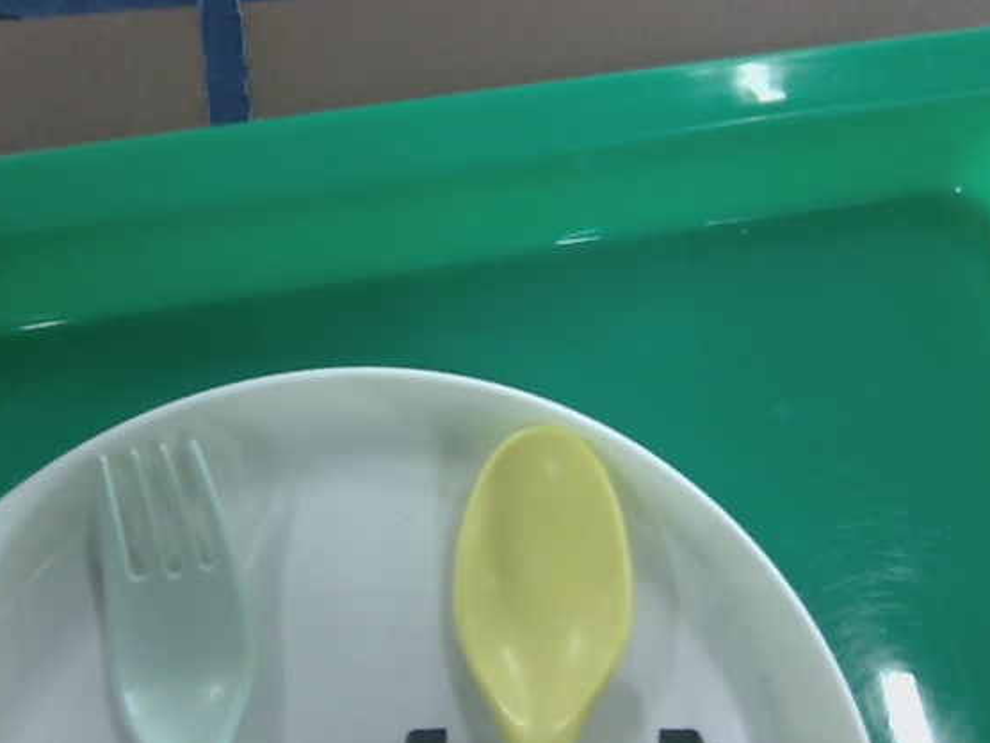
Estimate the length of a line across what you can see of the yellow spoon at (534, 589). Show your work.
Actual size ≈ 3.3 cm
Endpoints: (454, 589), (631, 589)
Size in the image = 631 - 454 = 177 px
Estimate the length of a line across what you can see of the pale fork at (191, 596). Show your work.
Actual size ≈ 2.4 cm
Endpoints: (104, 607), (240, 591)
Size in the image = √((240 - 104)² + (607 - 591)²) = 137 px
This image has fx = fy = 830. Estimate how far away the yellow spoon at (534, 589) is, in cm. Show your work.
Depth = focal length · actual size / size in the image = 830 · 3.3 / 177 = 15.5 cm
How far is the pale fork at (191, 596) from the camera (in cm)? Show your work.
Depth = focal length · actual size / size in the image = 830 · 2.4 / 137 = 14.5 cm
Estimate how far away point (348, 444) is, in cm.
16.1
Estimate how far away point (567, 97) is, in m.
0.151
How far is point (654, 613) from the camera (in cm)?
16.4
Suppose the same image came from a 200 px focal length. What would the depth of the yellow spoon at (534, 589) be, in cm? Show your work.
Depth = focal length · actual size / size in the image = 200 · 3.3 / 177 = 3.7 cm
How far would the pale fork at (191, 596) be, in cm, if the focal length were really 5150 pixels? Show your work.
Depth = focal length · actual size / size in the image = 5150 · 2.4 / 137 = 90.2 cm
